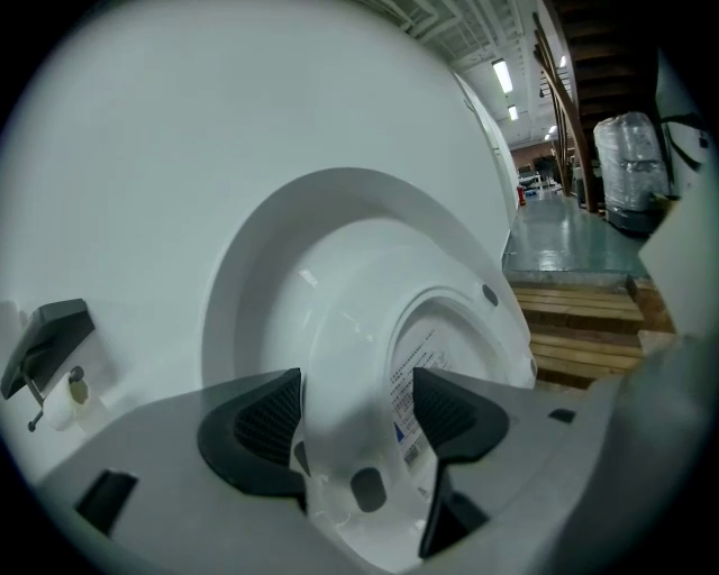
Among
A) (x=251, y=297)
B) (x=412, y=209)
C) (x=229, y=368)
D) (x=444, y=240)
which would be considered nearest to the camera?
(x=229, y=368)

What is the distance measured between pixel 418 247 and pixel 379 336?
141 millimetres

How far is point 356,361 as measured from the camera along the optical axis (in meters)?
0.099

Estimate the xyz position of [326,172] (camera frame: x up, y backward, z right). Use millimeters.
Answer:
(86, -112, -24)

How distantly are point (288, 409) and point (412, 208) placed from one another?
22.0 centimetres

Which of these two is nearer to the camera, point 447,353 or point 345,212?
point 345,212

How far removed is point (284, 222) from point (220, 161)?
196mm

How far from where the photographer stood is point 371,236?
17.3 cm

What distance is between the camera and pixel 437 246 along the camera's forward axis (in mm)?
222

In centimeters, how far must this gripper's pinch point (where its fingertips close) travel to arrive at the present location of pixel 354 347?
2.0

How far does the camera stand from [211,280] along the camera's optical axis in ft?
0.198

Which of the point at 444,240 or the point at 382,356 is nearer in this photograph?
the point at 382,356

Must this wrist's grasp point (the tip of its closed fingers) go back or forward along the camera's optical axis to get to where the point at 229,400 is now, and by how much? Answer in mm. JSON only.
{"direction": "back", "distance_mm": 68}

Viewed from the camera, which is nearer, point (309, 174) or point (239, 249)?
point (239, 249)

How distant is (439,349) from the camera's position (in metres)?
0.198

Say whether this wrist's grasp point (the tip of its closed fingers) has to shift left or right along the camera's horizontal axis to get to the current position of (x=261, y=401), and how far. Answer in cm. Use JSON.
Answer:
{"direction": "left", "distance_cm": 4.2}

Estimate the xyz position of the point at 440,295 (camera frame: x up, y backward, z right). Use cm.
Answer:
(-0.8, -15.0, 7.7)

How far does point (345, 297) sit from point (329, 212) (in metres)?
0.078

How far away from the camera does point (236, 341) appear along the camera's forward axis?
8.0cm

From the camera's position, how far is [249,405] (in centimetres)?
4.2

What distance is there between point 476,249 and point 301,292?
23.5cm

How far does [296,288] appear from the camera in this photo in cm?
12.2

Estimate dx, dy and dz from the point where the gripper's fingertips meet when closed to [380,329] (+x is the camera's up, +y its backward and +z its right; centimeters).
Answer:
(2.5, -0.2, 0.6)

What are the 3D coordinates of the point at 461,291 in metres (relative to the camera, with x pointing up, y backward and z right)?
(-0.004, -0.164, 0.108)

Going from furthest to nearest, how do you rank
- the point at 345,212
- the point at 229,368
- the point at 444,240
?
the point at 444,240 > the point at 345,212 > the point at 229,368

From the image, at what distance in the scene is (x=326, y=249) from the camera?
143 millimetres

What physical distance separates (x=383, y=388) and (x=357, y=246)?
12.2cm
